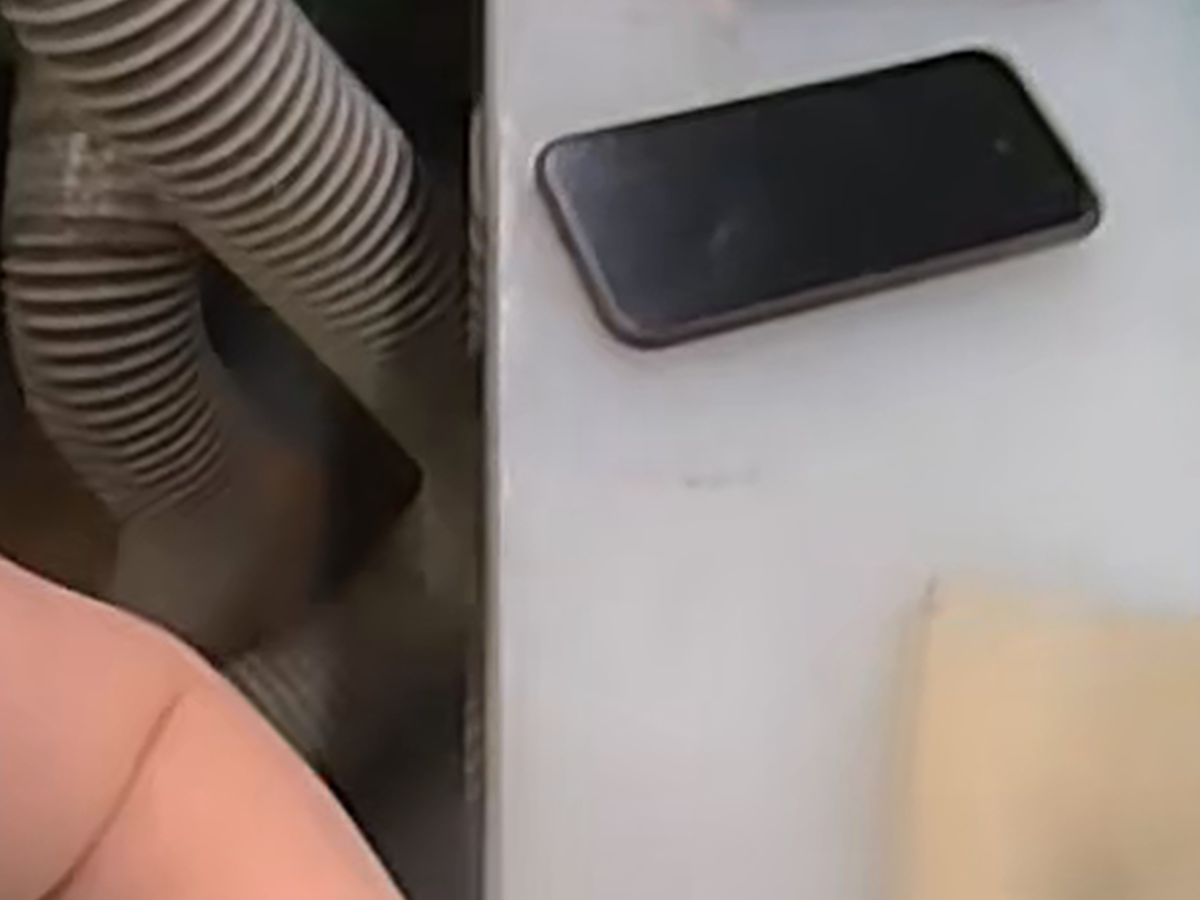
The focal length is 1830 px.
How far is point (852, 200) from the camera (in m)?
0.533
